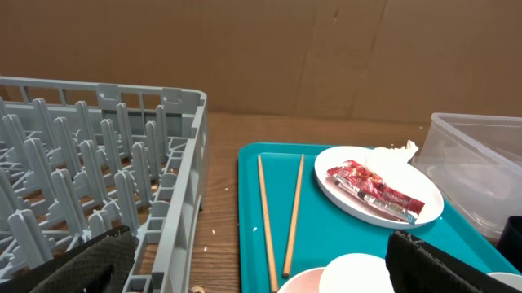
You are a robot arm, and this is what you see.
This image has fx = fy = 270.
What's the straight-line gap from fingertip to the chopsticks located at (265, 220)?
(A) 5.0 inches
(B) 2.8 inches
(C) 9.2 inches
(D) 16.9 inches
(C) 9.2 inches
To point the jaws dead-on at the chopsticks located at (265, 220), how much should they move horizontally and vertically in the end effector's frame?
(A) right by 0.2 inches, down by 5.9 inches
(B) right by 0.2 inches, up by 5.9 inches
(A) right by 0.2 inches, down by 5.9 inches
